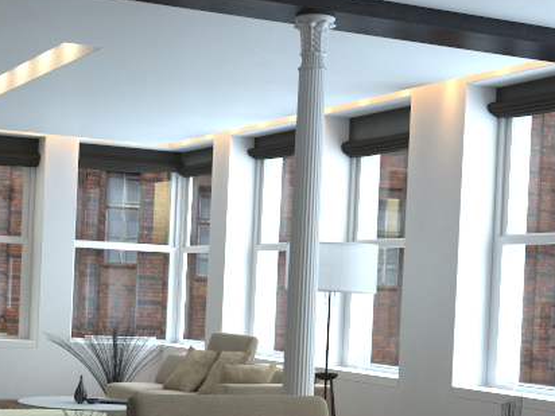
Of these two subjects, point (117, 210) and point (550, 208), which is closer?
point (550, 208)

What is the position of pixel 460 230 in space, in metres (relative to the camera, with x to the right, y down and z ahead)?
(1.39, 0.18, 9.40)

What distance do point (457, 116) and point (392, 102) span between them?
103 cm

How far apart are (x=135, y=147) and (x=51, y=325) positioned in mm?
2371

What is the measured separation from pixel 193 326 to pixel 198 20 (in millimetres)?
7036

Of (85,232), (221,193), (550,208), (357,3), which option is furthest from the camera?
(85,232)

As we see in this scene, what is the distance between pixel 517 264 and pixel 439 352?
2.94ft

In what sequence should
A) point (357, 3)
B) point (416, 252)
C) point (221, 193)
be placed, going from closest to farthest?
1. point (357, 3)
2. point (416, 252)
3. point (221, 193)

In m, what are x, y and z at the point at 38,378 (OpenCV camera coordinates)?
(-2.69, 1.93, 13.23)

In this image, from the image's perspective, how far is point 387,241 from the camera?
10.8 metres

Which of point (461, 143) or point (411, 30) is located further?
point (461, 143)

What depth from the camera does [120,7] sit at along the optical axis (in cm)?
722

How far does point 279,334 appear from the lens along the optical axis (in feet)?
40.4

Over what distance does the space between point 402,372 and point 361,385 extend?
1.95 feet

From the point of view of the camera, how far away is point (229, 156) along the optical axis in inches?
506

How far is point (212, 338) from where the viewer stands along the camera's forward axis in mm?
11244

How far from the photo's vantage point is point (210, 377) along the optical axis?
34.4 feet

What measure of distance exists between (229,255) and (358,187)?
2059mm

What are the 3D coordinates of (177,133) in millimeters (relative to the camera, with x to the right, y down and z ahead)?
(-1078, -792, 12869)

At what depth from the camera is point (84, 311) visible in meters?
13.9

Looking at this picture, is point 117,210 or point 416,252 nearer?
point 416,252

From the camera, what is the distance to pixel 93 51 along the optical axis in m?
8.56

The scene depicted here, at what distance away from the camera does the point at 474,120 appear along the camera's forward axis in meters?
9.52
